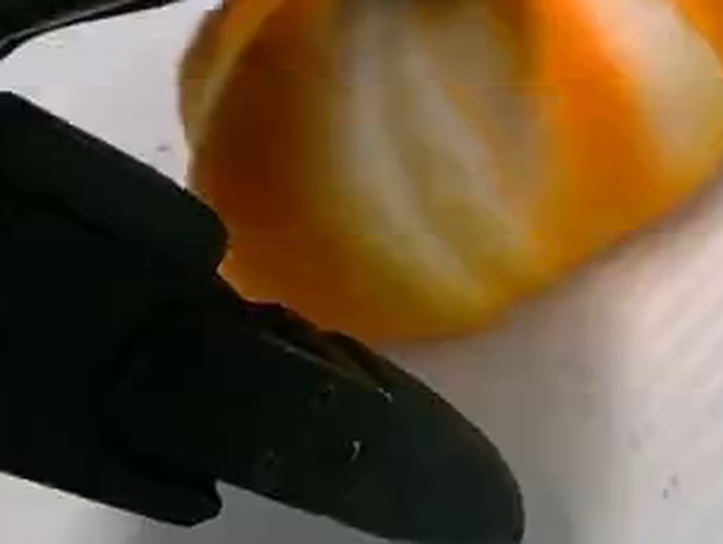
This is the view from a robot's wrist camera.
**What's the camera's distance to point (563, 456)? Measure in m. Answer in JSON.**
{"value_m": 0.142}

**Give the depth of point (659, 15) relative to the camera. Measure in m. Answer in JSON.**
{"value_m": 0.137}

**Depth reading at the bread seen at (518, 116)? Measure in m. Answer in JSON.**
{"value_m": 0.138}

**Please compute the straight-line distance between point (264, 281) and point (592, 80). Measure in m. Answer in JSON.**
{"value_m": 0.059}

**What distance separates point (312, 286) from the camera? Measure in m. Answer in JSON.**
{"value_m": 0.148}

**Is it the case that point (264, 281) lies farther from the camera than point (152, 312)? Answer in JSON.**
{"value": true}

